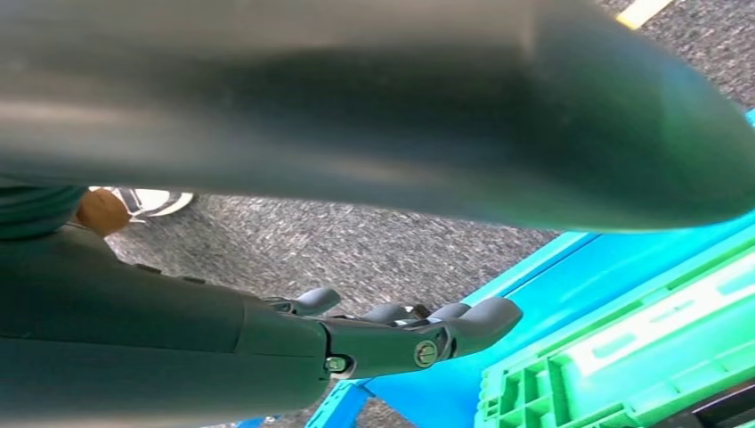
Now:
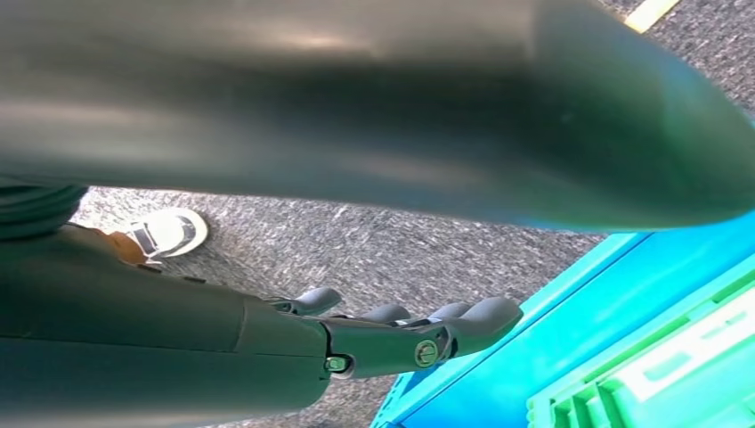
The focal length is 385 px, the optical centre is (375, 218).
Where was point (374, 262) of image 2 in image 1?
[356, 233]
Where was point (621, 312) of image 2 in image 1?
[581, 294]
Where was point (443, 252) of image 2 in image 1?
[424, 227]
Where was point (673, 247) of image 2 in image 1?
[637, 235]
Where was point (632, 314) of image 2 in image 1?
[592, 296]
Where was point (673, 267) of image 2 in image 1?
[635, 253]
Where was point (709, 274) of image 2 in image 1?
[667, 262]
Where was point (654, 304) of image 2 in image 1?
[614, 288]
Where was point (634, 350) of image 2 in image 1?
[588, 330]
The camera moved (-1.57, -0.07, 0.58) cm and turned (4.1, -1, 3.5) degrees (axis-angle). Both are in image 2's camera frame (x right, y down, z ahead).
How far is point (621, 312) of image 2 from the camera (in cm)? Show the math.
In image 1: (581, 294)
Lens distortion: small
Corrected for the turn = (581, 294) rotated by (-4.1, 1, -3.5) degrees = (598, 311)
Parallax in x = 598 - 621 = -23 px
Pixels from centre = 598 - 375 = 223 px
Depth = (focal length · move right - pixels from centre · move ahead) / parallax = (385 · (-1.57) - 223 · 0.58) / (-23) = (-604.45 - 129.34) / (-23) = -733.79 / (-23) = 31.9 cm
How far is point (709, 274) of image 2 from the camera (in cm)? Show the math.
In image 1: (667, 262)
Lens distortion: small
Corrected for the turn = (667, 262) rotated by (-4.1, 1, -3.5) degrees = (684, 272)
Parallax in x = 684 - 709 = -25 px
Pixels from centre = 684 - 375 = 309 px
Depth = (focal length · move right - pixels from centre · move ahead) / parallax = (385 · (-1.57) - 309 · 0.58) / (-25) = (-604.45 - 179.22) / (-25) = -783.67 / (-25) = 31.3 cm
